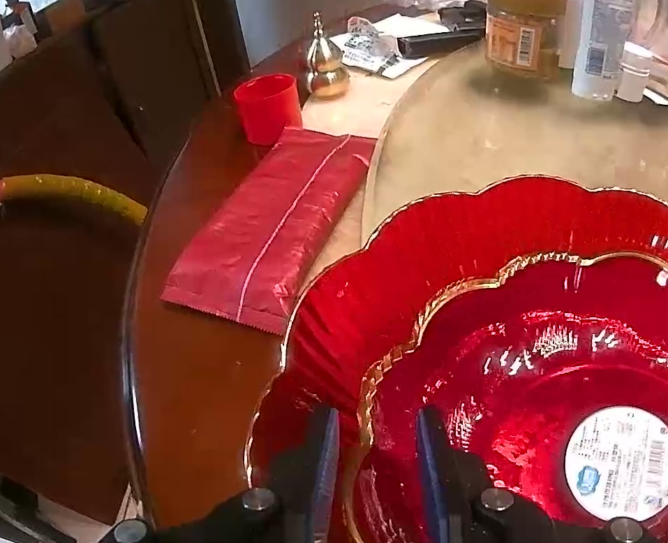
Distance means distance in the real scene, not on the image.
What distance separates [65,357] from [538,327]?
37.12 inches

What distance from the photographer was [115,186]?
0.98 meters

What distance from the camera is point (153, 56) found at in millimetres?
1072

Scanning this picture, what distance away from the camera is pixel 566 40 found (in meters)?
0.29

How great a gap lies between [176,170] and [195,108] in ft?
3.73

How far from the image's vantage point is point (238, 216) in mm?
261

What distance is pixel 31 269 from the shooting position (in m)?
0.71

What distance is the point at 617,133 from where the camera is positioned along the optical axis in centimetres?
30.7

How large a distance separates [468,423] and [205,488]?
12.3cm

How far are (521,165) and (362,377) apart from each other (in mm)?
228

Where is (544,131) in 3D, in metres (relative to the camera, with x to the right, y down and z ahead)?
(0.170, -0.119, 0.312)

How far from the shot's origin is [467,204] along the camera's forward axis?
154mm

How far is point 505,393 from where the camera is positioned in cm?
13.6

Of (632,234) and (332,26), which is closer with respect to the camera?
(632,234)

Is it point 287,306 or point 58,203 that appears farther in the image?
point 58,203

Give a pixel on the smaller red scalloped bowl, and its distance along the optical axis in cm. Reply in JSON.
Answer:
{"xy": [577, 392], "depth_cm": 13.1}

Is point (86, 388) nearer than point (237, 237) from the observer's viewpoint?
No

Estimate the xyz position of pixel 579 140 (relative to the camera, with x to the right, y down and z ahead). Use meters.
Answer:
(0.198, -0.113, 0.301)
